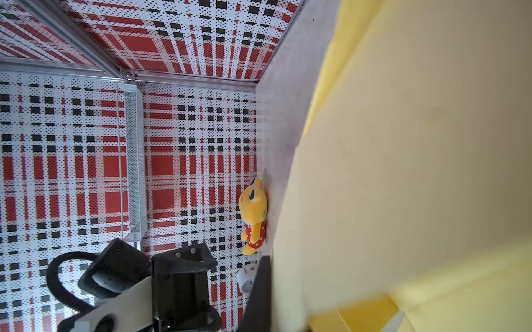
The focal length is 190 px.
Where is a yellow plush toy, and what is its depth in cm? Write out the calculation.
Position in the image: (252, 201)
Endpoints: (251, 183), (256, 251)
Apparent size = sqrt((256 - 251)^2 + (251 - 183)^2) = 68 px
Real size ≈ 18.9 cm
Distance = focal length * real size / apparent size = 190 * 18.9 / 68 = 52.8 cm
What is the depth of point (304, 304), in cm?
6.2
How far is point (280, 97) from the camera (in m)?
0.435
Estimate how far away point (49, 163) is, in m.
0.587
